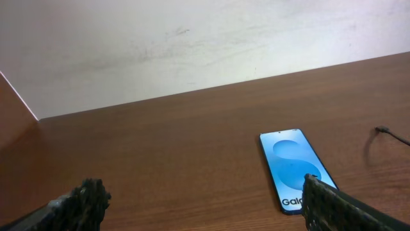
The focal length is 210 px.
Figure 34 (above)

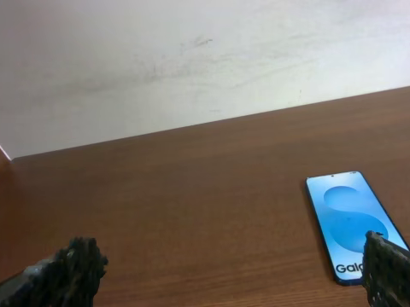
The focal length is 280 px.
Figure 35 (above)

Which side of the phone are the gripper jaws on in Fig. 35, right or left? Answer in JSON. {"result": "left"}
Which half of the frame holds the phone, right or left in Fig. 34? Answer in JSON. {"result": "right"}
